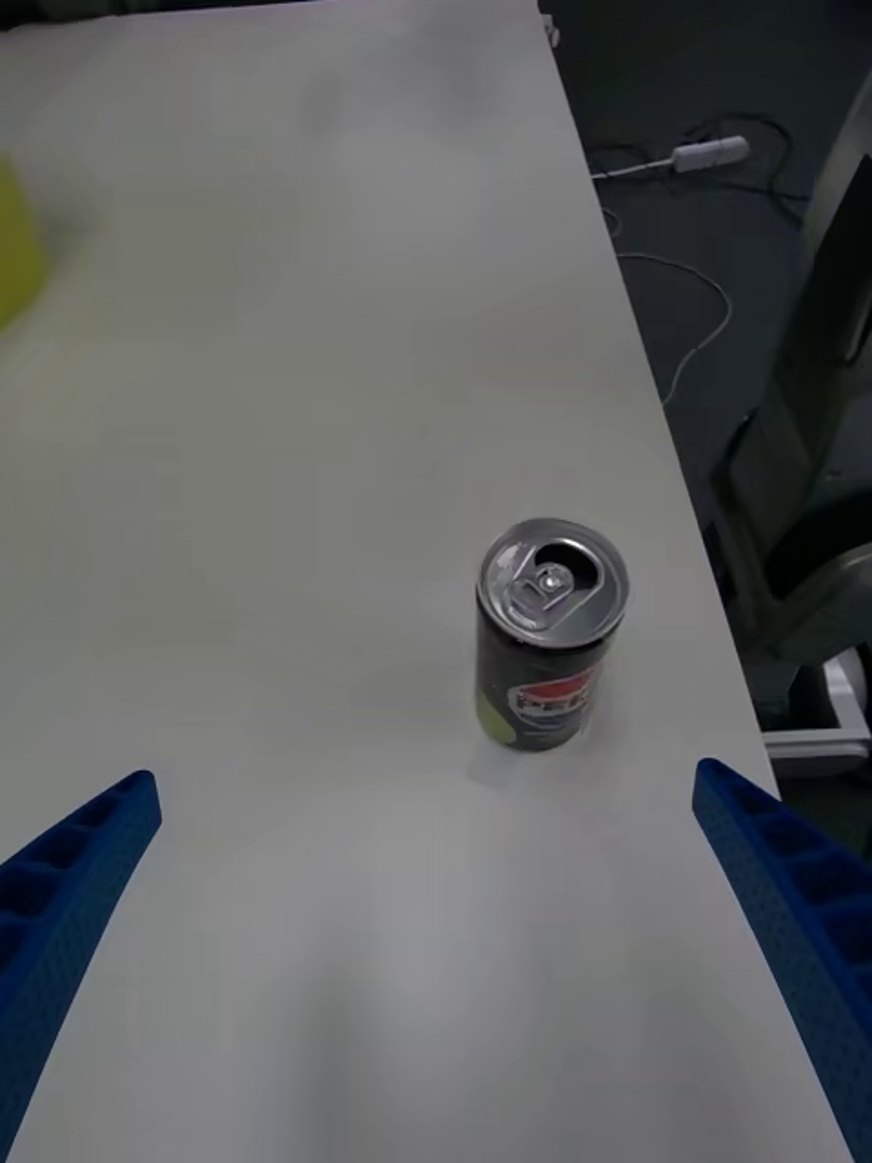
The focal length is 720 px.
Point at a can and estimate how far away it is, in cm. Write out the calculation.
Pixel: (549, 611)
Endpoints: (479, 633), (613, 636)
Span in the image = sqrt((613 - 479)^2 + (636 - 633)^2) = 134 px
Actual span ≈ 4.6 cm
Distance = focal length * actual span / span in the image = 720 * 4.6 / 134 = 24.7 cm
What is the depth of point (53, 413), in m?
0.454
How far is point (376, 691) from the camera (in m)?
0.335
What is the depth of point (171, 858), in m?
0.297
